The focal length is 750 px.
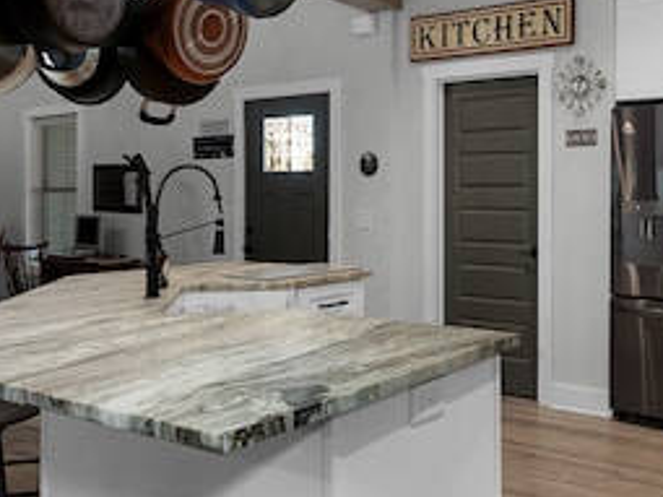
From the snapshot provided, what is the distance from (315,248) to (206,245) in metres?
1.32

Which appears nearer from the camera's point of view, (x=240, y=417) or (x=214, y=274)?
(x=240, y=417)

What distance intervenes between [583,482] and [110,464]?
2.20 m

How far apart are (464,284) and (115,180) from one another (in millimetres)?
3689

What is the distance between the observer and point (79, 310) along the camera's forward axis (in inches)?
99.9

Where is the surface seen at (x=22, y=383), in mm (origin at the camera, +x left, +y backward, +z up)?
(544, -1531, -238)

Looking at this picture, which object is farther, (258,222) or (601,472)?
(258,222)

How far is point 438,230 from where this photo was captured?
4.90m

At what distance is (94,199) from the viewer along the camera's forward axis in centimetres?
739

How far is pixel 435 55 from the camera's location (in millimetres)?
4705

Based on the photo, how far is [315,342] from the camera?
1.82 m

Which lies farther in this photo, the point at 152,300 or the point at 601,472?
the point at 601,472

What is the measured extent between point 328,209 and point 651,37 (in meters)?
2.54

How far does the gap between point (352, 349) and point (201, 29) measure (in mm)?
890

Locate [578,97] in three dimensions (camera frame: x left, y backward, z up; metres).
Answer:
(-1.44, -4.13, 0.88)

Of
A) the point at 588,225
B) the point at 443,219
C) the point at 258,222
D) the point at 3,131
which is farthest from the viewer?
the point at 3,131

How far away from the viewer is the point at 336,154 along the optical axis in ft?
17.6

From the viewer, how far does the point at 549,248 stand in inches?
171

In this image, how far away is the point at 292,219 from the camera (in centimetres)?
574

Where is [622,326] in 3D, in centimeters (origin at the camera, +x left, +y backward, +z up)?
(-160, -396, -43)

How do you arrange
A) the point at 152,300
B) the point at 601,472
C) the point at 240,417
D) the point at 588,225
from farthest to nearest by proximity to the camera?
1. the point at 588,225
2. the point at 601,472
3. the point at 152,300
4. the point at 240,417

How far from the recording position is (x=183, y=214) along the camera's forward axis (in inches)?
261

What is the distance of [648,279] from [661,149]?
2.30ft
